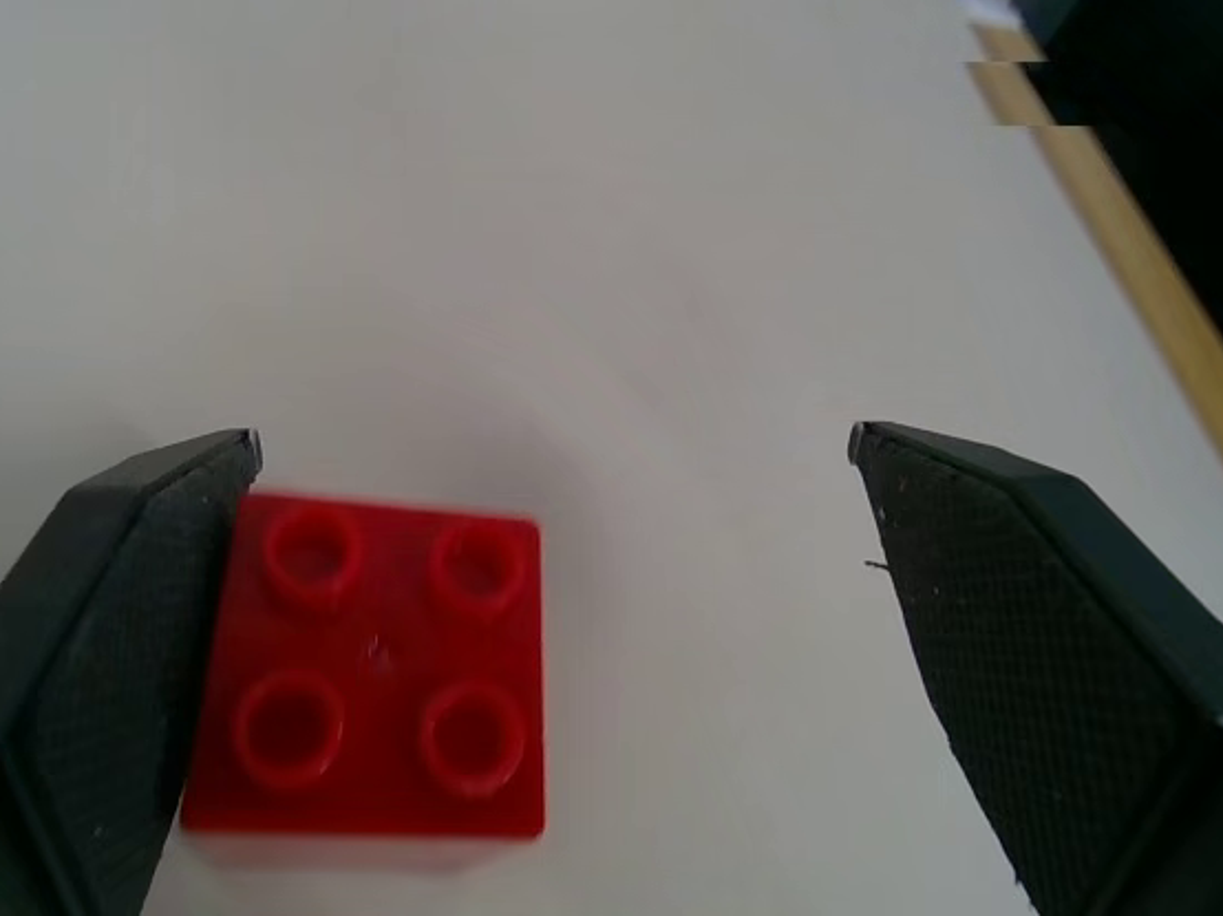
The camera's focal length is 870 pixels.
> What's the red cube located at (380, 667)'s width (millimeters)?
About 33 millimeters.
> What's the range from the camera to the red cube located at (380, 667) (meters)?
Looks like 0.087 meters.
